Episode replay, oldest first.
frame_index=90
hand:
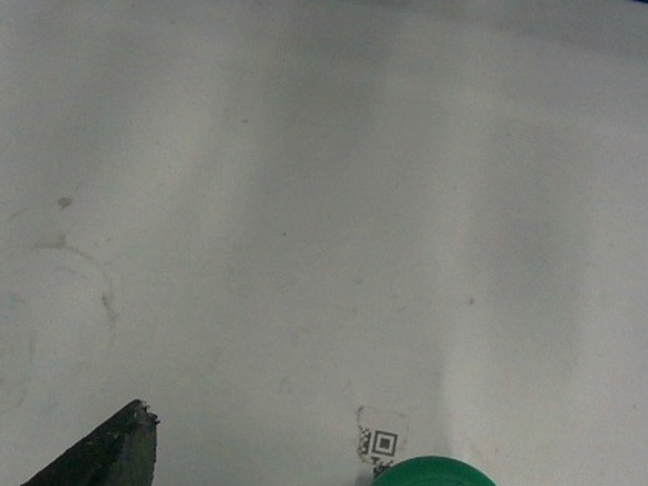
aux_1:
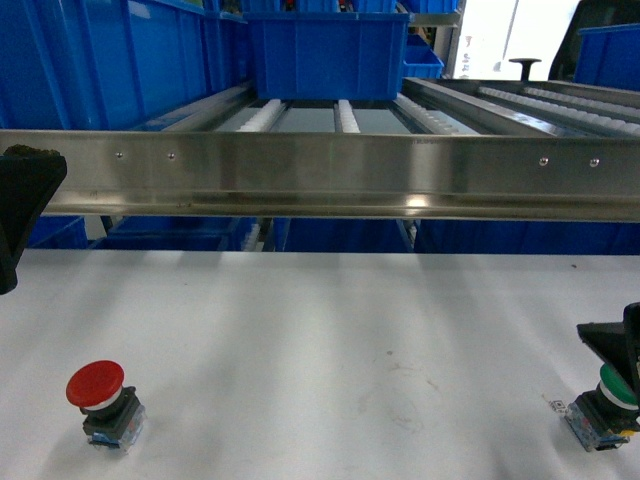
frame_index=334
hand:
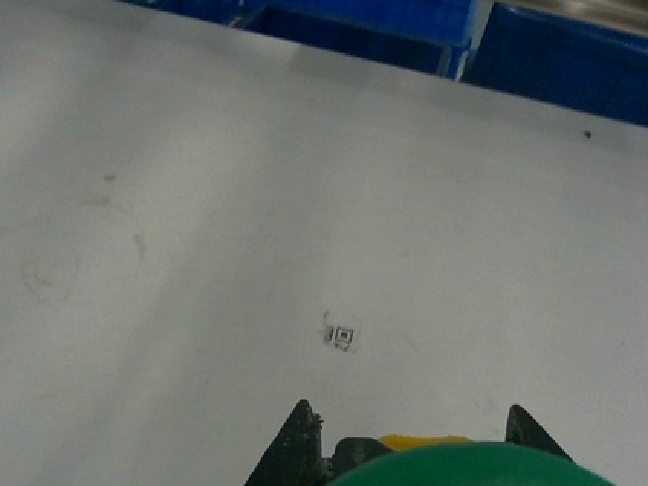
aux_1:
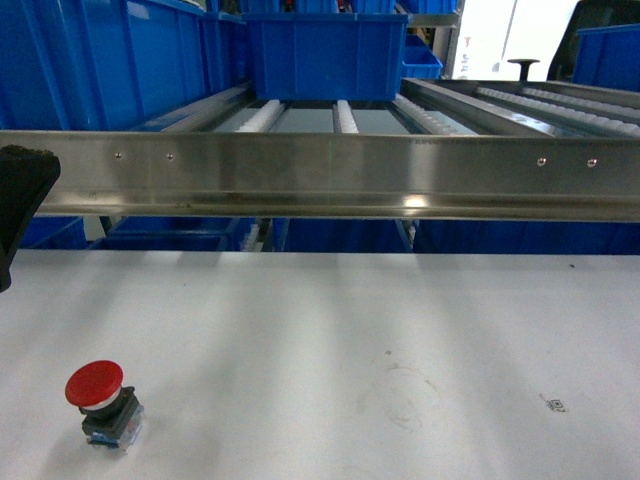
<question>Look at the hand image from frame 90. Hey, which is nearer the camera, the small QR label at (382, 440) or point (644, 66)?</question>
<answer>the small QR label at (382, 440)</answer>
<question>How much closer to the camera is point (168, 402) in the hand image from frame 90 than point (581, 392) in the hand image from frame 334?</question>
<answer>6.0 centimeters</answer>
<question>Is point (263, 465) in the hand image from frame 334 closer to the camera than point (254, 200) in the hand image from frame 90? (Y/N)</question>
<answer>Y</answer>
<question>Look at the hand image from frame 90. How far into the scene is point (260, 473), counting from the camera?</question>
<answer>approximately 20.3 centimeters</answer>
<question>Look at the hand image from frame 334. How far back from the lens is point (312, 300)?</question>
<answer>approximately 29.6 centimeters</answer>
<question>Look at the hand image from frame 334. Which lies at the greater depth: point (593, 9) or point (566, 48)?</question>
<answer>point (566, 48)</answer>
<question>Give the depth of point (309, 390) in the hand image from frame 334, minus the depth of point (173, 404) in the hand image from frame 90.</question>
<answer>5.0 centimeters</answer>
